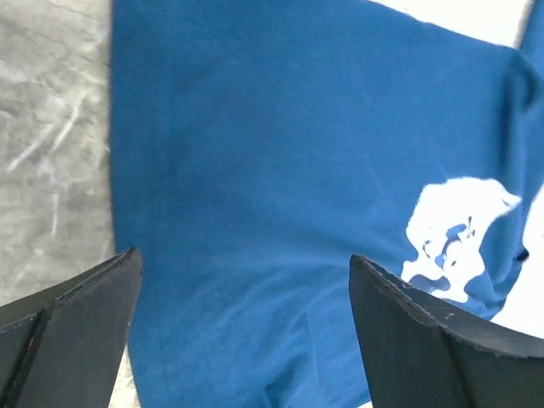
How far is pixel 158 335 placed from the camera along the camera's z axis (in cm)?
22.4

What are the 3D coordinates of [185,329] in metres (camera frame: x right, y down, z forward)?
(-0.053, 0.078, 0.236)

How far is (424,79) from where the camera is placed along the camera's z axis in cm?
27.9

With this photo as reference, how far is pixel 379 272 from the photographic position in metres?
0.122

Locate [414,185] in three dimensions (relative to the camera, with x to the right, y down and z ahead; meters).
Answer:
(0.120, -0.015, 0.331)

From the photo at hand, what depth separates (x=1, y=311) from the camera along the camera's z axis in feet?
0.277

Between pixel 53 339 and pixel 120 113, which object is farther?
pixel 120 113

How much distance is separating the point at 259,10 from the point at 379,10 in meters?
0.085

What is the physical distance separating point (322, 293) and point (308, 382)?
0.329 feet

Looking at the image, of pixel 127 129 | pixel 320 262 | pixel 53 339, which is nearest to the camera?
pixel 53 339

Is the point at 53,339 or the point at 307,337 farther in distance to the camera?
the point at 307,337

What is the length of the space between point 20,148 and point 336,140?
0.174m

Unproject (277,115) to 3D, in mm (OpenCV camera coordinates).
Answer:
(3, -48, 214)

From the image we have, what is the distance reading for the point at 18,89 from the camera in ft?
0.451

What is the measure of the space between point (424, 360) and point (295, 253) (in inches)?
7.43

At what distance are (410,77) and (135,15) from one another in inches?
7.50

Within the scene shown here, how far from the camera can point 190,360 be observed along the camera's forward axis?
250 mm

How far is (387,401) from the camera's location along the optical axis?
0.341 feet

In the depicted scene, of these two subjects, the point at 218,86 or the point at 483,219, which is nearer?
the point at 218,86

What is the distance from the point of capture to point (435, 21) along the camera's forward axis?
0.264 m

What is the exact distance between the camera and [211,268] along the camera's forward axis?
0.749ft

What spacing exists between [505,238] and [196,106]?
1.580 feet

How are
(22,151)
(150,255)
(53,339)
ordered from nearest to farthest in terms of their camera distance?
(53,339) → (22,151) → (150,255)
